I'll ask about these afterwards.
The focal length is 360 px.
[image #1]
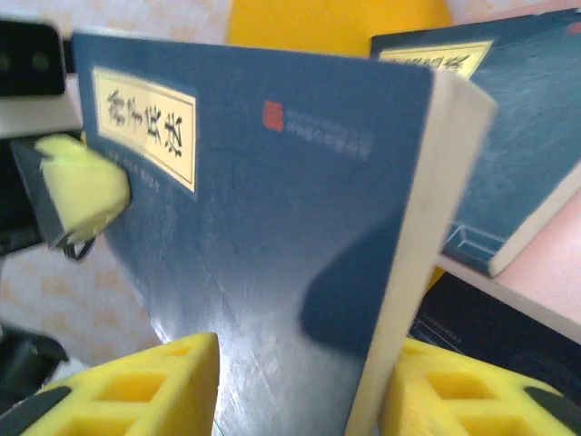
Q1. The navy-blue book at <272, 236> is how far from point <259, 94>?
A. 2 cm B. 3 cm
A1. B. 3 cm

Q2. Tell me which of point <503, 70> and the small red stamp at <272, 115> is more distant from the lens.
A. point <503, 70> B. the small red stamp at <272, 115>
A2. A. point <503, 70>

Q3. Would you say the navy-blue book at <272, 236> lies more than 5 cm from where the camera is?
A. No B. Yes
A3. B. Yes

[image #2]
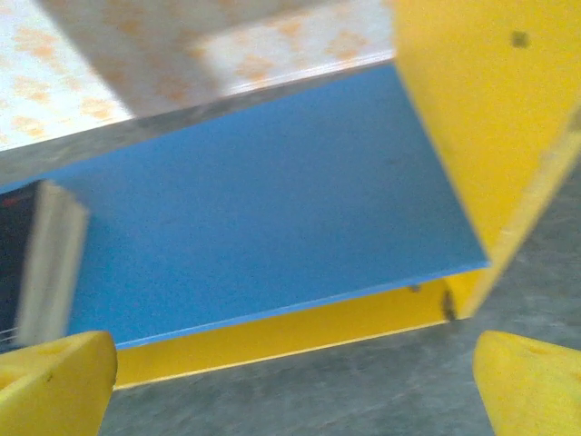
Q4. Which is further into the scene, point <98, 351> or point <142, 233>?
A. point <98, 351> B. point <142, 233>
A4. B. point <142, 233>

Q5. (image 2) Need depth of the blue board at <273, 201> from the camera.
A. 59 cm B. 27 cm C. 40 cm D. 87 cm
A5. B. 27 cm

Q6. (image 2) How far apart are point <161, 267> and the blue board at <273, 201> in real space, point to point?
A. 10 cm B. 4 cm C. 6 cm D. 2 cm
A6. A. 10 cm

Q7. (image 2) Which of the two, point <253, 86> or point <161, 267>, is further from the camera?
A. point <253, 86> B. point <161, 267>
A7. A. point <253, 86>

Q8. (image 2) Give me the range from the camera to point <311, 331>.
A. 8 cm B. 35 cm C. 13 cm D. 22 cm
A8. B. 35 cm

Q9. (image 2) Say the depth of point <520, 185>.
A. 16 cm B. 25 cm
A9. A. 16 cm

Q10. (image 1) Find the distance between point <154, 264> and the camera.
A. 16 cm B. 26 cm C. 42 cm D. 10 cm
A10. A. 16 cm

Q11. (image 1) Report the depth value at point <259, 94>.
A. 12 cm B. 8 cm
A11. B. 8 cm

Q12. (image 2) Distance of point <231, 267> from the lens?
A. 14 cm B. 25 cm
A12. B. 25 cm

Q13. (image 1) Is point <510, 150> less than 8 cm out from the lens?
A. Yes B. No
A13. B. No

